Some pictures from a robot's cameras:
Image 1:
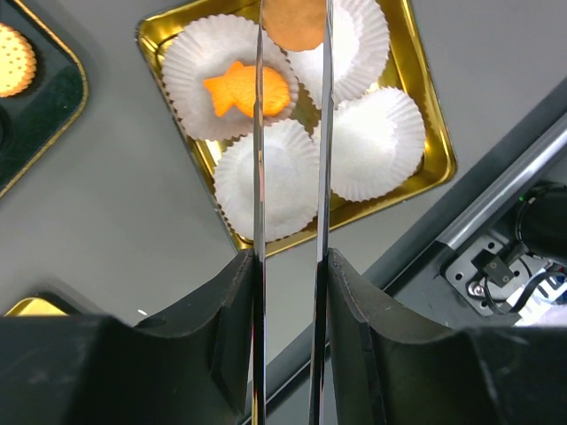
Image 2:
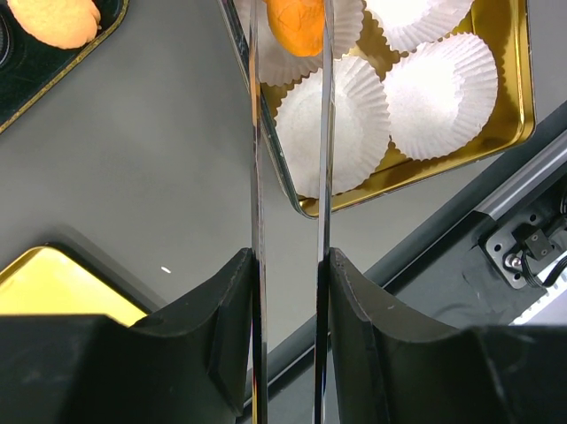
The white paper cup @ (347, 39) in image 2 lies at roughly 21 cm from the camera.
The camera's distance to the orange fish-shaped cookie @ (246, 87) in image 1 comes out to 24 cm.
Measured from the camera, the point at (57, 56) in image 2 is 21 cm away.
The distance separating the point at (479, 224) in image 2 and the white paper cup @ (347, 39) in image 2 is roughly 20 cm.
